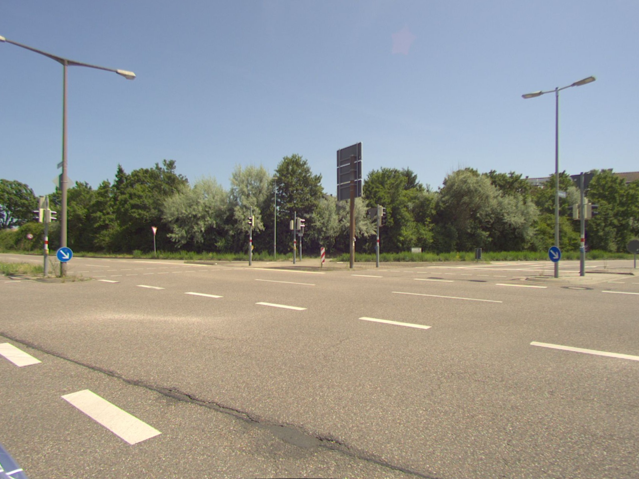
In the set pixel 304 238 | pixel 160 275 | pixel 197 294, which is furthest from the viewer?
pixel 304 238

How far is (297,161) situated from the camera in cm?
3942

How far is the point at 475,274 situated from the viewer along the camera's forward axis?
17.0 m

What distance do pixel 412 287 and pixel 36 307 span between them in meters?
9.88

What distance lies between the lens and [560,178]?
2309 inches

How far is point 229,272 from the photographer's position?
59.9ft

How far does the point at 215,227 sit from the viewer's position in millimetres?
38549

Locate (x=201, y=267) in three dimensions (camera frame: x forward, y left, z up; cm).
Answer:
(2206, 664, -153)

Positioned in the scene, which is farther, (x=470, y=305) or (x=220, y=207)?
(x=220, y=207)

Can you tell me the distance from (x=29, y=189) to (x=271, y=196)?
65.4 meters

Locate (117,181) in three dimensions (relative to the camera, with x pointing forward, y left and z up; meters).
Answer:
(49.26, 25.66, 7.13)

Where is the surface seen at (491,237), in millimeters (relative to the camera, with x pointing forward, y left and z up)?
(45385, -18988, 197)

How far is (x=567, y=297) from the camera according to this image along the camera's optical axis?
402 inches

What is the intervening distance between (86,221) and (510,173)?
51136 mm

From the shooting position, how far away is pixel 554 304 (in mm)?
9315

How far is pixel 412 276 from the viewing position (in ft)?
52.6

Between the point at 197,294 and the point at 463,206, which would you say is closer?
the point at 197,294

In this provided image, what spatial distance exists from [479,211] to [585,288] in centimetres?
3471

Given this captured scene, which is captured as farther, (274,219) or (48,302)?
(274,219)

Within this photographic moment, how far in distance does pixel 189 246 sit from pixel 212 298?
31.7 m

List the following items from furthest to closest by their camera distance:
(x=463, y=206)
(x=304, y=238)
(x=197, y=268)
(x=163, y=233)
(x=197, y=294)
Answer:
(x=463, y=206) > (x=163, y=233) > (x=304, y=238) > (x=197, y=268) > (x=197, y=294)

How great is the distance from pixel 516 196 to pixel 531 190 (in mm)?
9296

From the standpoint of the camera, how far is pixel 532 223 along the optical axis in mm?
44849
